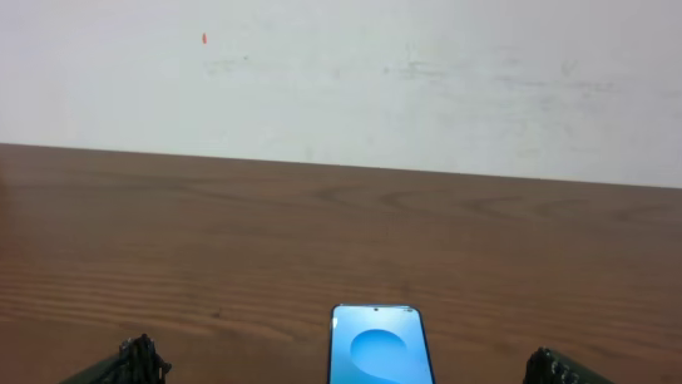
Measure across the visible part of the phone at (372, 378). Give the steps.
Real size ~ 7.3 cm
Opposite edges: (329, 378), (433, 378)
Size in the image = 433 - 329 = 104 px
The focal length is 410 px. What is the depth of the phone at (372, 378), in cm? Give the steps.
Distance = focal length * real size / size in the image = 410 * 7.3 / 104 = 28.8 cm
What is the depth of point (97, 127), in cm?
58.9
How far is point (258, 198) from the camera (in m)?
0.510
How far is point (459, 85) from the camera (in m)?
0.554
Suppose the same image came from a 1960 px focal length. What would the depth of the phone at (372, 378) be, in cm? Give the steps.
Distance = focal length * real size / size in the image = 1960 * 7.3 / 104 = 137.6 cm
